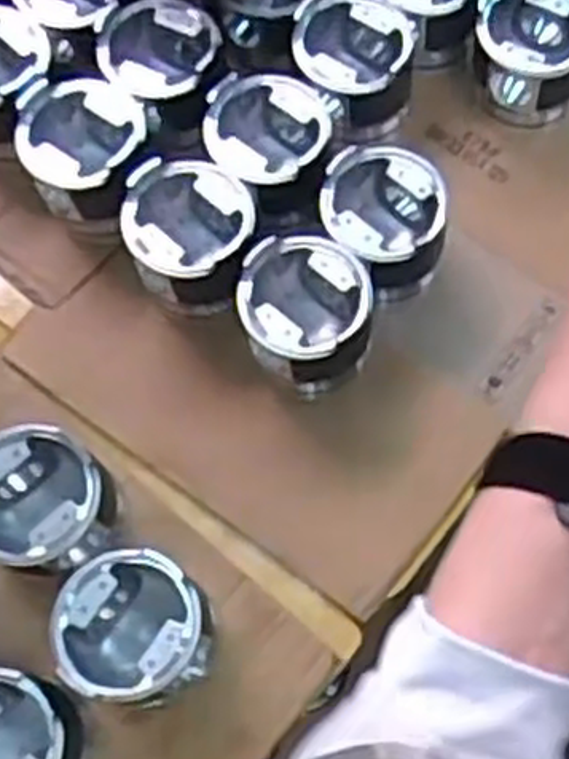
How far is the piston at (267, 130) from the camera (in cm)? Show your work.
Opposite edges: (201, 130), (333, 130)
Physical size ≈ 10.9 cm
Size in pixels = 333 − 201 = 132 px
Focal length ≈ 1110 px
Depth = focal length × physical size ÷ size in pixels = 1110 × 10.9 ÷ 132 = 91.7 cm
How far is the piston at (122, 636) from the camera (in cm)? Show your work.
Opposite edges: (49, 627), (214, 627)
Physical size ≈ 11.7 cm
Size in pixels = 214 − 49 = 165 px
Depth = focal length × physical size ÷ size in pixels = 1110 × 11.7 ÷ 165 = 78.7 cm
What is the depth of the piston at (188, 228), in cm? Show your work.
Opposite edges: (189, 159), (189, 313)
Physical size ≈ 12.3 cm
Size in pixels = 313 − 159 = 154 px
Depth = focal length × physical size ÷ size in pixels = 1110 × 12.3 ÷ 154 = 88.7 cm
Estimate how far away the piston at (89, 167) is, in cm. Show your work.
Opposite edges: (83, 77), (83, 234)
Physical size ≈ 12.8 cm
Size in pixels = 234 − 77 = 157 px
Depth = focal length × physical size ÷ size in pixels = 1110 × 12.8 ÷ 157 = 90.5 cm
